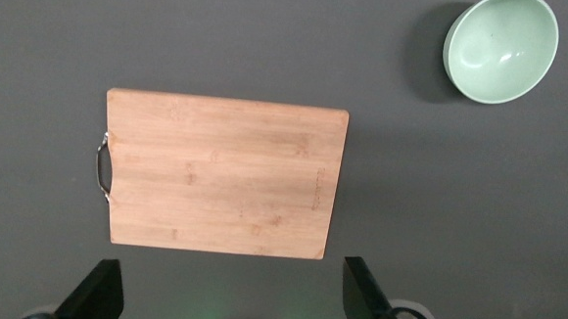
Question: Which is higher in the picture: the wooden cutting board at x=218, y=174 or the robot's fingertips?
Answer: The wooden cutting board at x=218, y=174 is higher in the picture.

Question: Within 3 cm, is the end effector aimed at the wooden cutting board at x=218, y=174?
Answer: no

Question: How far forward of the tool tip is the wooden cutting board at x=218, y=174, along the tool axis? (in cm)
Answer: Still 38.6 cm.

